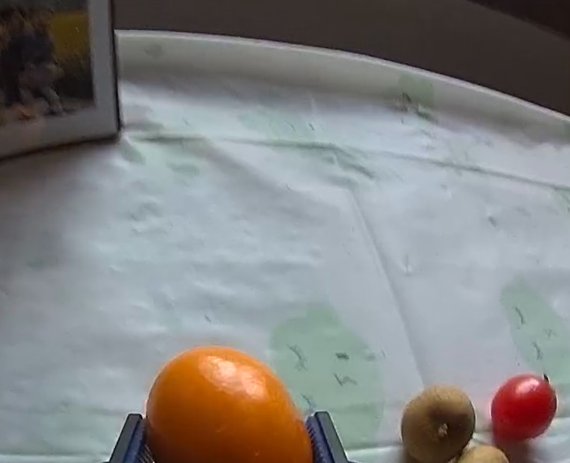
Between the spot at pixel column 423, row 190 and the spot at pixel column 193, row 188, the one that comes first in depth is the spot at pixel column 193, row 188.
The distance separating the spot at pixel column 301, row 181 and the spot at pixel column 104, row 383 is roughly 15.3 centimetres.
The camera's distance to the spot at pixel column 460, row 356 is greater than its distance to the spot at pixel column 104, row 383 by 4.5 centimetres.
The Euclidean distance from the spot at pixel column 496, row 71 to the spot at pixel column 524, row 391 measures 68.5 centimetres.
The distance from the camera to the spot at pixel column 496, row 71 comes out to 72.2 centimetres.
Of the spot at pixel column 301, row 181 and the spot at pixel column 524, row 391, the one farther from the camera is the spot at pixel column 301, row 181.
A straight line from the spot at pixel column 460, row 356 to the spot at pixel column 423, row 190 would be 11.8 centimetres long.
